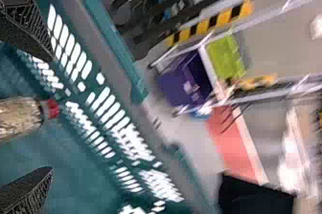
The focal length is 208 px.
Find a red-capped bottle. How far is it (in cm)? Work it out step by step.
Position in the image: (10, 120)
Endpoints: (6, 98), (15, 136)
Size in the image = sqrt((15 - 6)^2 + (136 - 98)^2) = 39 px
Actual size ≈ 6.2 cm
Distance from the camera = focal length * actual size / size in the image = 208 * 6.2 / 39 = 33.1 cm
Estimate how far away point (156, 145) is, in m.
0.32
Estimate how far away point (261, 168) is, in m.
3.19
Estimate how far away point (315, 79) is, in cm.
163.3
